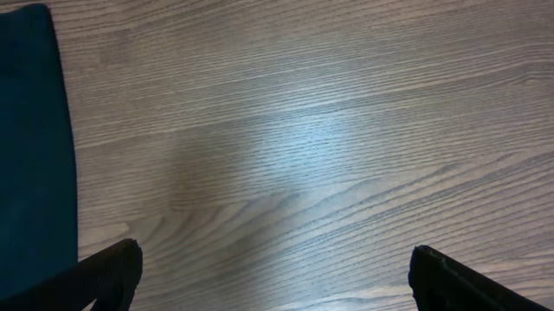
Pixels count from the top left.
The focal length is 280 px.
Where along the depth axis is point <215, 296>, counting from the camera in inches?

11.9 inches

Is point <302, 135> at a shallower depth than point <446, 267>?

No

From where this photo was taken, how far away is point <434, 175> in inches?

12.7 inches

What's the 3D distance point <215, 296> to point <302, 135> in inches?

7.9 inches

Camera distance of point <363, 206> in inches?

12.4 inches

distance from camera to point <372, 147> in inches?

12.5 inches

What distance is there between point <372, 147> and point <446, 267> in inches?

9.9 inches

What's the distance to point <170, 142> from the camera position in inches?

12.0 inches

